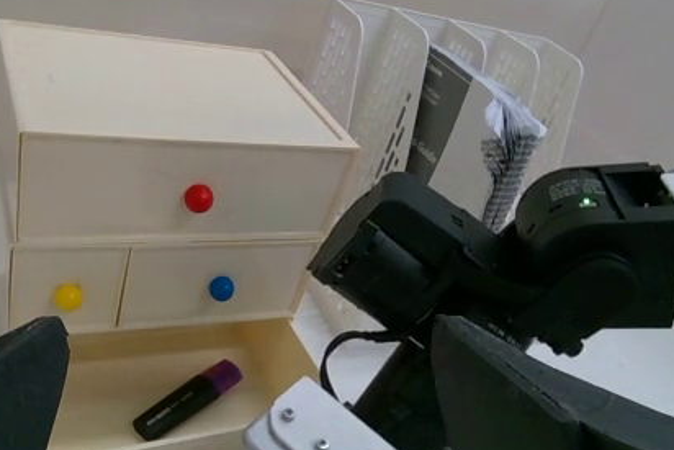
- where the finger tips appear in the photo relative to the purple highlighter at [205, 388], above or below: Above.
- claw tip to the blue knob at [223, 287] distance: 0.327 metres.
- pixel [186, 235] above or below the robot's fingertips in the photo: Above.
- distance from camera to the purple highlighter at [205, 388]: 0.529 metres.
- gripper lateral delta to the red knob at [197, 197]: 0.040 metres to the left.
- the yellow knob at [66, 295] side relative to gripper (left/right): Left.
